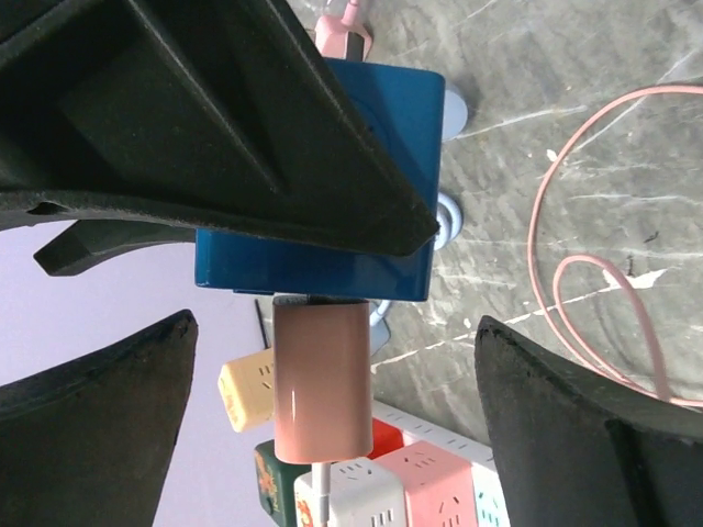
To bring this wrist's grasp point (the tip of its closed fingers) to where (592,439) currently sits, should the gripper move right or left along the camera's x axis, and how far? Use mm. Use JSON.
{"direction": "right", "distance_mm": 43}

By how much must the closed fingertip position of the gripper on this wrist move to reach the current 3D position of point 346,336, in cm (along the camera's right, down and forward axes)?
(0.3, 0.0, -2.7)

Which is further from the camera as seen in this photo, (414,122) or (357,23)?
(357,23)

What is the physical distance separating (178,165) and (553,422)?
92 mm

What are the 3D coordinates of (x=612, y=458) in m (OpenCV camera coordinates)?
(0.038, 0.029, 0.068)

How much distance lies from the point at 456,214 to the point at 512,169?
0.057 metres

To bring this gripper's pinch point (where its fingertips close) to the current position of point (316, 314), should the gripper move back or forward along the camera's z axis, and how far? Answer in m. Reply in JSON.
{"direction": "back", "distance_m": 0.028}

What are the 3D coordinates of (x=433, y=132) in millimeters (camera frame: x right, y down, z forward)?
(21, -33, 120)

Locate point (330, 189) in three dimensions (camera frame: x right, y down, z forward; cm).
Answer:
(-0.5, -1.7, 10.7)

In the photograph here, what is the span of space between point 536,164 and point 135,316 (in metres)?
0.589

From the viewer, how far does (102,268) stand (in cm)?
67.7

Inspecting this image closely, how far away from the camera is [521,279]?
31.5 centimetres

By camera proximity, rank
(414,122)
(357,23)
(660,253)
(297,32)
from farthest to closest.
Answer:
1. (357,23)
2. (660,253)
3. (414,122)
4. (297,32)

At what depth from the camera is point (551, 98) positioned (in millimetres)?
275

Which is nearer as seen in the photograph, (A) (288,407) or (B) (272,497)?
(A) (288,407)

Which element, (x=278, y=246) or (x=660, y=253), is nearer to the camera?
(x=278, y=246)

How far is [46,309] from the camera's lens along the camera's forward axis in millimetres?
626

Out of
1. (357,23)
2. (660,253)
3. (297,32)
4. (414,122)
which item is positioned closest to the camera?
(297,32)

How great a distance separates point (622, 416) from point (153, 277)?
0.720m

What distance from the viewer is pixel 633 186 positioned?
24.4 cm

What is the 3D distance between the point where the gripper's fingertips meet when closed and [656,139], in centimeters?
19.2

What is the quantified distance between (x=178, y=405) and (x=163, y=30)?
0.308ft

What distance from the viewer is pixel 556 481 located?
0.087 meters

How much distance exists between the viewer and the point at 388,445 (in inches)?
16.28

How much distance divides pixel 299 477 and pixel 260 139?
11.24 inches

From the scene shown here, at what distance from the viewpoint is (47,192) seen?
0.298 ft

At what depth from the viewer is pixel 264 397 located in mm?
426
